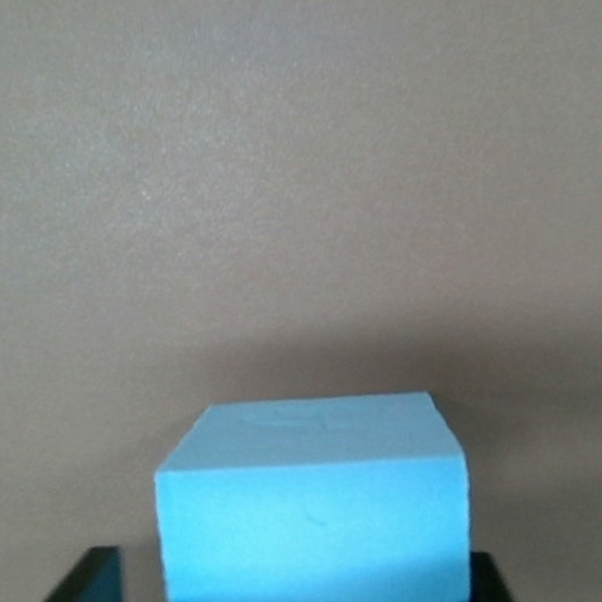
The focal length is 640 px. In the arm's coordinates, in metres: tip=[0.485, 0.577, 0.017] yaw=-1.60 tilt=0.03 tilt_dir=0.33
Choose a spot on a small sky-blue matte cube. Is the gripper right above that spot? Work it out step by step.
Small sky-blue matte cube: pixel (311, 558)
Where the gripper would land: (296, 569)
Offset right in the picture ≈ 0.006 m
Offset up in the picture ≈ 0.021 m
Picture right, in the arm's axes = (cos(yaw), sin(yaw)) = (cos(-1.60), sin(-1.60)) = (-0.029, -1.000)
Picture up, in the arm's axes = (-sin(yaw), cos(yaw)) = (1.000, -0.029)
Move = offset right · picture right + offset up · picture up = 0.006 · (-0.029, -1.000) + 0.021 · (1.000, -0.029) = (0.021, -0.007) m
Target = tip + move = (0.485, 0.577) + (0.021, -0.007) = (0.506, 0.570) m
Length of the move = √(0.021² + (-0.007)²) = 0.022 m
Lined up (within 0.02 m)? 0.022 ≥ 0.02, so no
